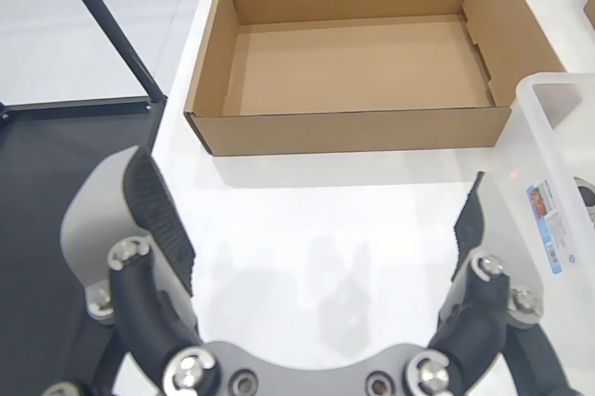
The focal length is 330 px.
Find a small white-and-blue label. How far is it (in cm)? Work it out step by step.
Pixel: (551, 224)
Edge pixels: (536, 185), (563, 263)
Apparent span = sqrt((563 - 536)**2 + (263 - 185)**2) = 83 px
Real span ~ 5.1 cm
Depth = focal length * real span / apparent span = 330 * 5.1 / 83 = 20.3 cm
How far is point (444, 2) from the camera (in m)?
0.399
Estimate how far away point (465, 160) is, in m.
0.299
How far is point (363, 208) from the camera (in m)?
0.284
